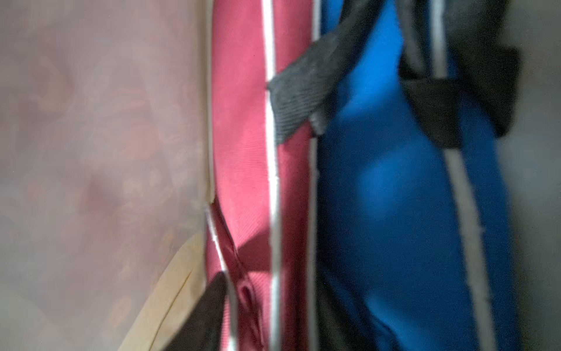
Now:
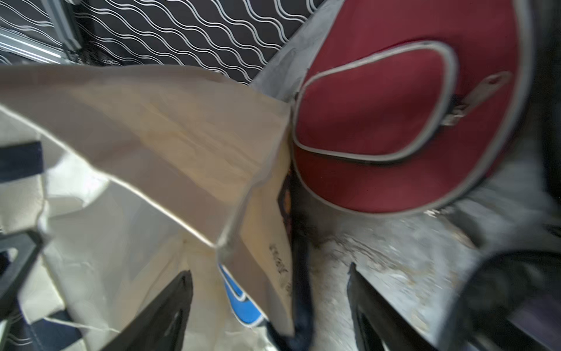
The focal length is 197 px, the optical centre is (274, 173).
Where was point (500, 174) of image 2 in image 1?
out of view
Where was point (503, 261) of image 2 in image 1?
out of view
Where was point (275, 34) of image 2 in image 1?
out of view
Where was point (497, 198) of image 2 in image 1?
out of view
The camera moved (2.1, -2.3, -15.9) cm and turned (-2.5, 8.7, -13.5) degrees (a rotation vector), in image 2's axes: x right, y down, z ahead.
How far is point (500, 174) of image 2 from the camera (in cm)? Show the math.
In image 1: out of view, so can't triangulate
Estimated depth ≈ 11.8 cm
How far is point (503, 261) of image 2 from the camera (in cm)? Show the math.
In image 1: out of view, so can't triangulate
Estimated depth ≈ 9.7 cm
